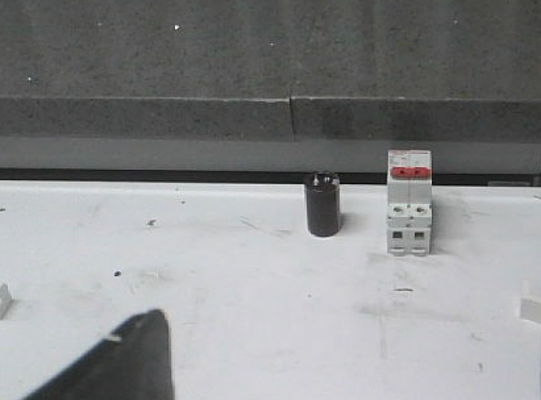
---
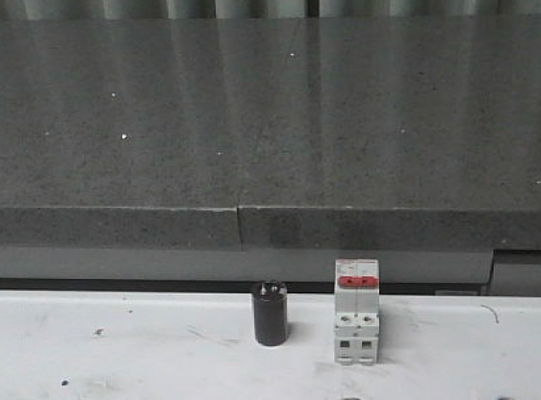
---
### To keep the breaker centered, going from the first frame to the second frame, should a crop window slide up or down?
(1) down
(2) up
1

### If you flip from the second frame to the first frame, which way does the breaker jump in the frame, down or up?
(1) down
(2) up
2

